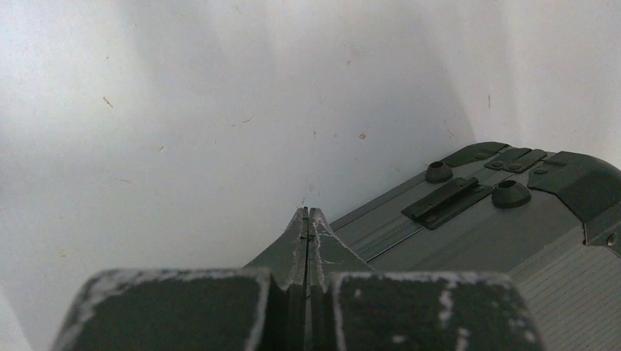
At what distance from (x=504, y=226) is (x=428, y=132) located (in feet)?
0.29

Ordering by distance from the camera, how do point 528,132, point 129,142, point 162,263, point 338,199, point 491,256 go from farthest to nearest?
1. point 528,132
2. point 338,199
3. point 162,263
4. point 129,142
5. point 491,256

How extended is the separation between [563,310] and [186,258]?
19.6 cm

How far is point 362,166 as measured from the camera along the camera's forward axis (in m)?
0.21

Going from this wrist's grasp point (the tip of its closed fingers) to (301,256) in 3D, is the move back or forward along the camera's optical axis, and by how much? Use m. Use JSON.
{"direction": "back", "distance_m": 0.061}

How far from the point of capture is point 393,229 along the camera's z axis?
0.18m

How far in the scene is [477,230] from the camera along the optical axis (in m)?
0.15

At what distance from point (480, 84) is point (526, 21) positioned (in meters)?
0.06

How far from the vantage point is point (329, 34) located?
0.18 m

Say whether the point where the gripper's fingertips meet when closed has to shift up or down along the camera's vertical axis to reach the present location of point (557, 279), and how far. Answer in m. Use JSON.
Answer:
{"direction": "down", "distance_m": 0.027}

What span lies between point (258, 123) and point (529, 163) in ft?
0.53

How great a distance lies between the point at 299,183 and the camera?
199 millimetres

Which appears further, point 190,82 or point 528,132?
point 528,132

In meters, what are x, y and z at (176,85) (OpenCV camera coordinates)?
(-0.071, -0.048, 0.164)

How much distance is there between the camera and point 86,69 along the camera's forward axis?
0.15 meters

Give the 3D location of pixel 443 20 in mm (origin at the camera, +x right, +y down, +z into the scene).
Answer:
(85, -101, 203)

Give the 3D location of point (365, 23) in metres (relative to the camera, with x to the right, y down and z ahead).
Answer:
(0.032, -0.091, 0.188)

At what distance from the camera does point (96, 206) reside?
0.544ft

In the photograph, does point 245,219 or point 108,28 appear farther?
point 245,219

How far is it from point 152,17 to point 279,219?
129 mm

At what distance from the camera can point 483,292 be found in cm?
3.3

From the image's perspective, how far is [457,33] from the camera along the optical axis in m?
0.21

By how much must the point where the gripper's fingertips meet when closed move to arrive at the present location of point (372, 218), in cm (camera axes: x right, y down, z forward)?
(3.9, 0.8, 4.9)

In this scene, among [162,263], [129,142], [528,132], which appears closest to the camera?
[129,142]

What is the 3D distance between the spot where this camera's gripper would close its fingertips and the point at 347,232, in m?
0.05

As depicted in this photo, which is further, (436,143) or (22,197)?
(436,143)
